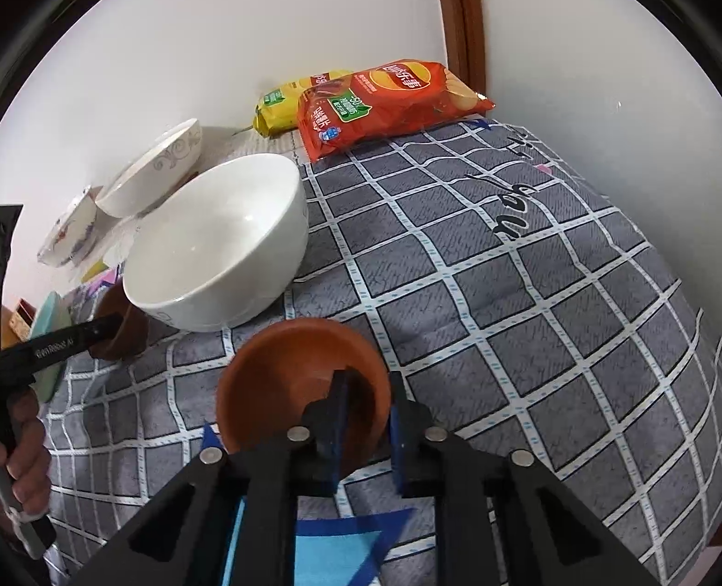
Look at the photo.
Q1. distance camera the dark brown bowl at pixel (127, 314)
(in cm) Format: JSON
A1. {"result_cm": 15.1}

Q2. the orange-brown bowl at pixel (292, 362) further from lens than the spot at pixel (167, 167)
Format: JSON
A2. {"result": false}

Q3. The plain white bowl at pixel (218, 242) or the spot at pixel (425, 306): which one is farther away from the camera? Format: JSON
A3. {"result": "plain white bowl at pixel (218, 242)"}

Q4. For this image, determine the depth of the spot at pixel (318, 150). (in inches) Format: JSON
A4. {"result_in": 8.9}

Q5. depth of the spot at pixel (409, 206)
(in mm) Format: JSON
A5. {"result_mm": 185}

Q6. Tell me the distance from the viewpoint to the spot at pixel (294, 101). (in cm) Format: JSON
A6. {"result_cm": 29.9}

